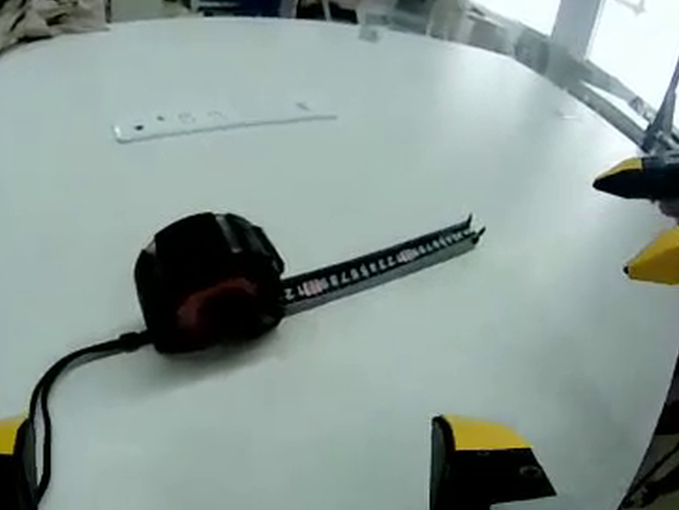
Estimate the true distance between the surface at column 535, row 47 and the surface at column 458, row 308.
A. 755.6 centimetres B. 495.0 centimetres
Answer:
B
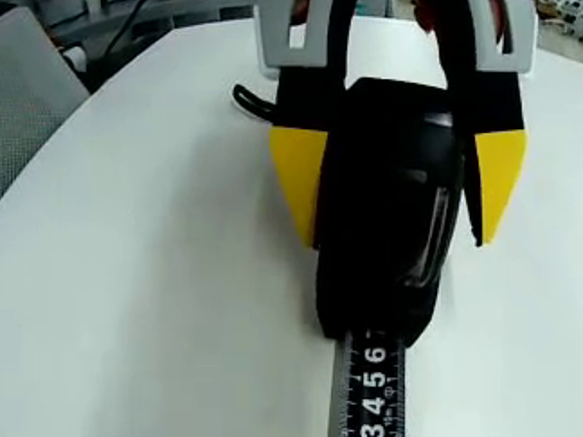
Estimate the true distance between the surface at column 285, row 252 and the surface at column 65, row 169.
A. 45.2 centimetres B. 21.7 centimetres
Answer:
B
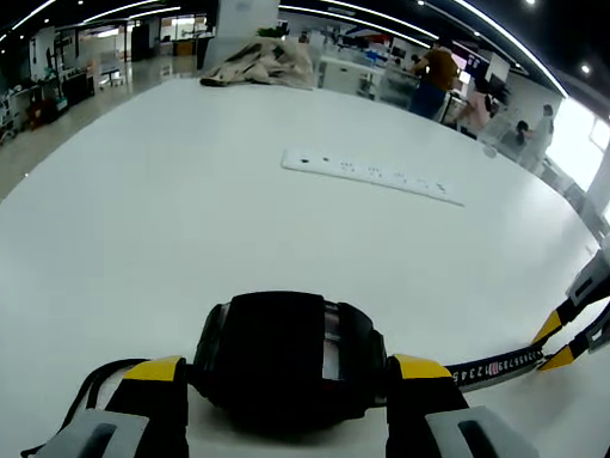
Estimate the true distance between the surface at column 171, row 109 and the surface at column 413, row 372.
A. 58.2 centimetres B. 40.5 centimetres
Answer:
A
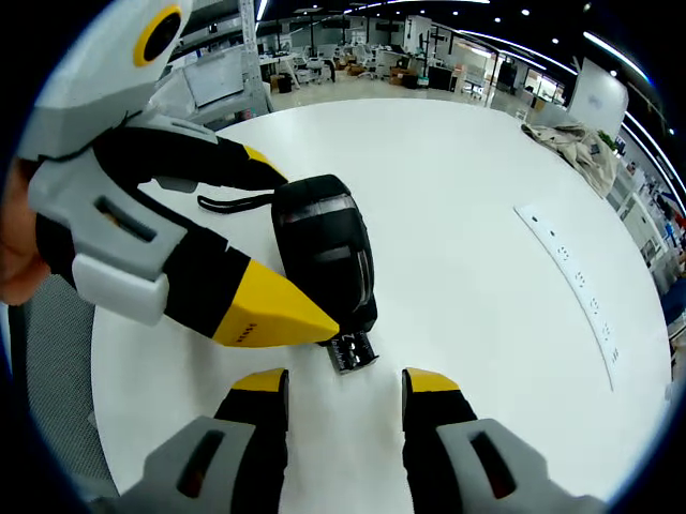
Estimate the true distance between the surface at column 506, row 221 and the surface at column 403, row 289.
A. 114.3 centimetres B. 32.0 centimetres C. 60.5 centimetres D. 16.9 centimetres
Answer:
D
